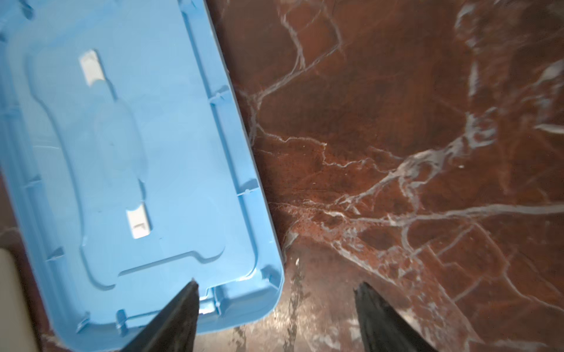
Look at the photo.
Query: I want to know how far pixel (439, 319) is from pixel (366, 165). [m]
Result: roughly 0.118 m
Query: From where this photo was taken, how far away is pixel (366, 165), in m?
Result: roughly 0.149 m
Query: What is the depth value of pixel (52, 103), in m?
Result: roughly 0.197 m
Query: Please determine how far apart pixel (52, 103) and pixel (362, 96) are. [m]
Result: roughly 0.290 m
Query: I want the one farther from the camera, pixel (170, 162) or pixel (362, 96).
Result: pixel (170, 162)
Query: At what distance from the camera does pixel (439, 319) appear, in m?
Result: roughly 0.146 m
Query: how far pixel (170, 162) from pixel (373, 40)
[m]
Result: roughly 0.185 m
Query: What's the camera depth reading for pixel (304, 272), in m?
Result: roughly 0.164 m
